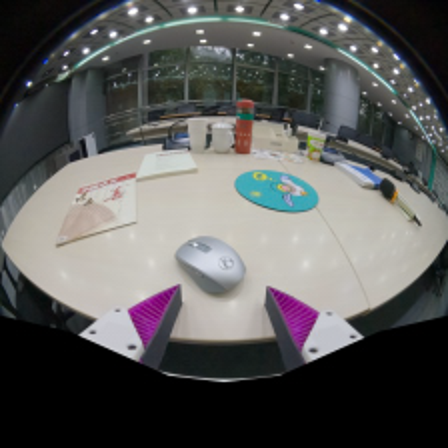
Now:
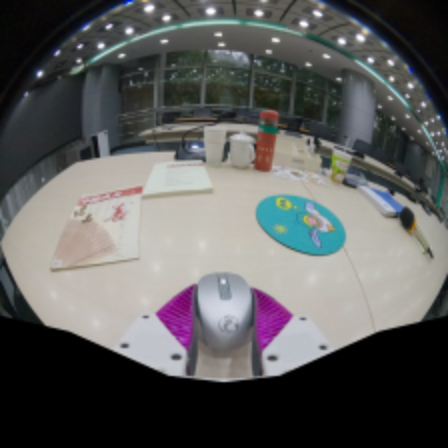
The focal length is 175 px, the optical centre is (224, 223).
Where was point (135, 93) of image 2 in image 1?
[119, 94]
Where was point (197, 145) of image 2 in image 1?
[182, 135]
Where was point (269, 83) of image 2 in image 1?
[252, 75]
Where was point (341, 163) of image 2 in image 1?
[316, 142]
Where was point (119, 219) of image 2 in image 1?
[117, 197]
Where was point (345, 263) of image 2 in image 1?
[317, 218]
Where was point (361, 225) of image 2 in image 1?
[335, 192]
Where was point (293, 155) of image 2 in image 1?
[271, 138]
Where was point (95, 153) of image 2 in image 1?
[83, 155]
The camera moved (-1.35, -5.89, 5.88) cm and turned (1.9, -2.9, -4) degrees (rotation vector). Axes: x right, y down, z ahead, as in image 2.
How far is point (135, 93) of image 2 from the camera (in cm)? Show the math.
Match in image 1: (119, 94)
Lens distortion: too large to triangulate
Depth: about 354.7 cm
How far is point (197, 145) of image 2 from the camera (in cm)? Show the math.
Match in image 1: (182, 135)
Lens distortion: too large to triangulate
Depth: about 69.6 cm
